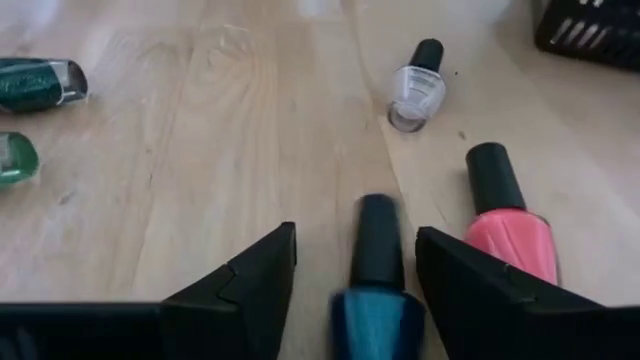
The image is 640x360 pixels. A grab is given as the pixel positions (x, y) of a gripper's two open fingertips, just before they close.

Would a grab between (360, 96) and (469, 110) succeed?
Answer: Yes

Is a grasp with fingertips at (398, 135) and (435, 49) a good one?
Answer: Yes

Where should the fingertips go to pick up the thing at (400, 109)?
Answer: [[370, 78], [461, 94]]

